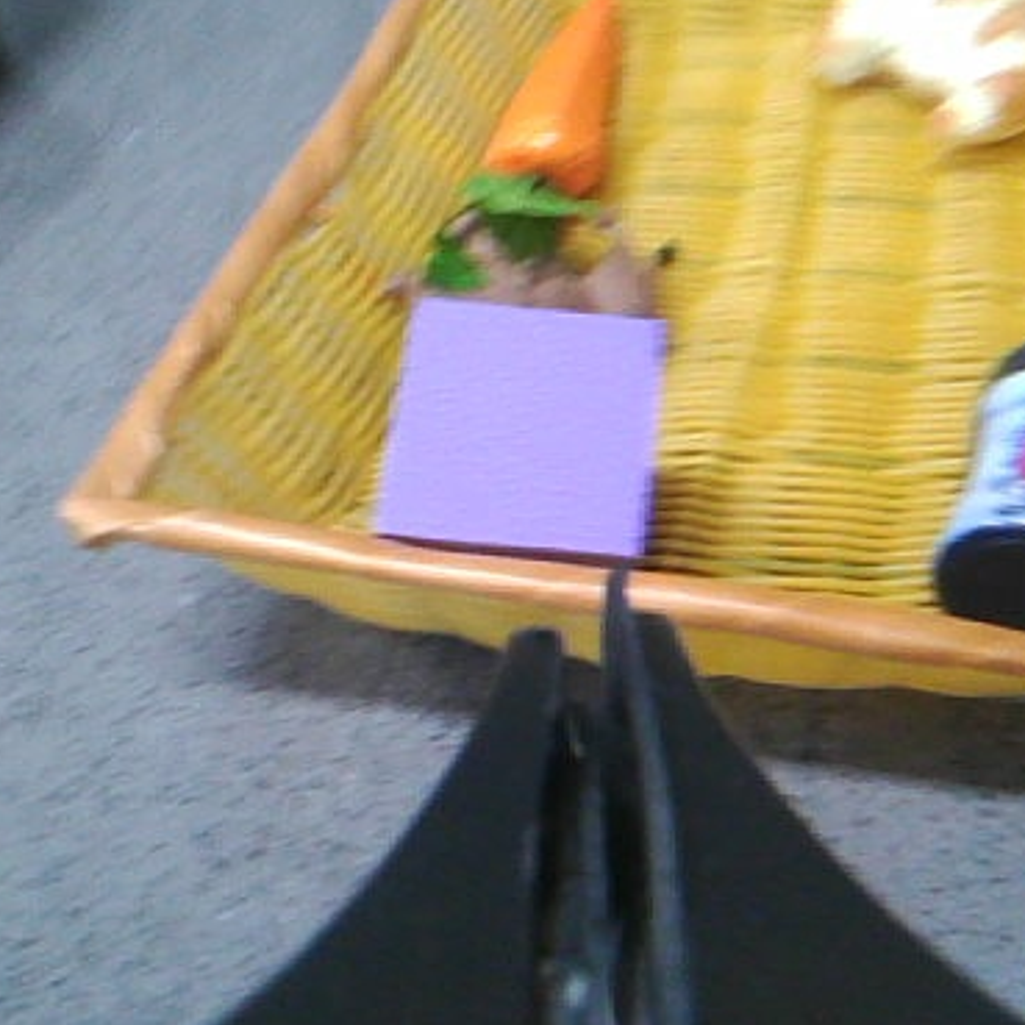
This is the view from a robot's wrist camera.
[request] teleop here, will the purple block located at <526, 412> fit between the pads at 10cm open?
[reply] Yes.
[request] Depth of the yellow basket located at <859, 273> from the viewer? Round it.
[reply] Approx. 47cm.
[request] what depth is the purple block located at <526, 412> at
Round it.
[reply] Approx. 32cm.
